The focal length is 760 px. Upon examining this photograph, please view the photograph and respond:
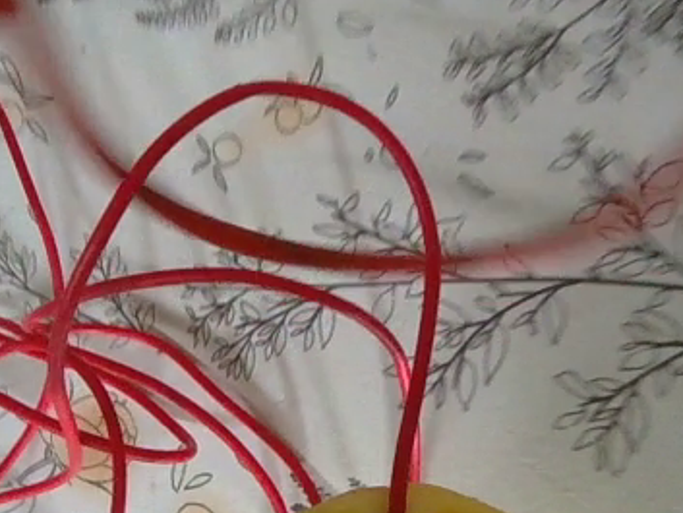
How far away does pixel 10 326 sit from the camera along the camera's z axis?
0.149m

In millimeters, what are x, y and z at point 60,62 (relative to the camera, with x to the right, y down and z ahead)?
(-54, -38, 148)

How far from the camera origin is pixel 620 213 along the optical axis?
0.105 m

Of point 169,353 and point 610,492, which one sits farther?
point 169,353

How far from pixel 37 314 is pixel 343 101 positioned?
72 millimetres

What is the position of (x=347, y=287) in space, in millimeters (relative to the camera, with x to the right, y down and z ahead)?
(1, 5, 121)

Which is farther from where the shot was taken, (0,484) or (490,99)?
(0,484)

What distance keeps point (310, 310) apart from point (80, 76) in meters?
0.066

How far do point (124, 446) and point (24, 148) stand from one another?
0.061 metres

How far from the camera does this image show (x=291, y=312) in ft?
0.410

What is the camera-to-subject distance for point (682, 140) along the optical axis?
102 millimetres

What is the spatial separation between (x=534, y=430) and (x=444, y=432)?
0.014 metres

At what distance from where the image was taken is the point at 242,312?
0.422 ft

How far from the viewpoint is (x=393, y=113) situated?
0.393 ft

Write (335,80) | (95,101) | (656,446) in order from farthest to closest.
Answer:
(95,101), (335,80), (656,446)

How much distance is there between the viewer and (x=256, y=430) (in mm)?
126

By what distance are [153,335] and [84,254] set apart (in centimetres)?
2.1

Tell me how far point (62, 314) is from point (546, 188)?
91 mm

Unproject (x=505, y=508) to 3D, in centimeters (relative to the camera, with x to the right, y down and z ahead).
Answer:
(2.4, 3.6, 10.9)

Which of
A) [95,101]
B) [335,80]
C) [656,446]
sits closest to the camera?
[656,446]

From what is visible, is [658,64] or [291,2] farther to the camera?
[291,2]

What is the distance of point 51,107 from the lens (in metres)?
0.149

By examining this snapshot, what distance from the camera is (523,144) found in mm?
111
